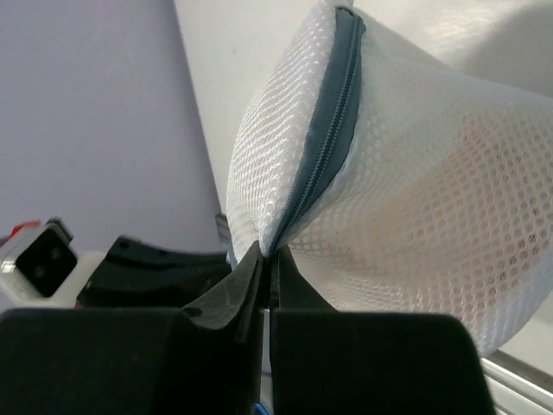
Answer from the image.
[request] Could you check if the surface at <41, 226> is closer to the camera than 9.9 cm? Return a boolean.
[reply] False
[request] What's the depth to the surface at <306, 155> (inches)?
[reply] 4.6 in
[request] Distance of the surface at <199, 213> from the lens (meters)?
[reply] 0.795 m
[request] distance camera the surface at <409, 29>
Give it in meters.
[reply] 0.266 m
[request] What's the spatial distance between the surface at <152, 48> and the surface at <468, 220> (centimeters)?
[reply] 73.0 cm
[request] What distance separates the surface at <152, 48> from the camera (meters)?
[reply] 0.689 m
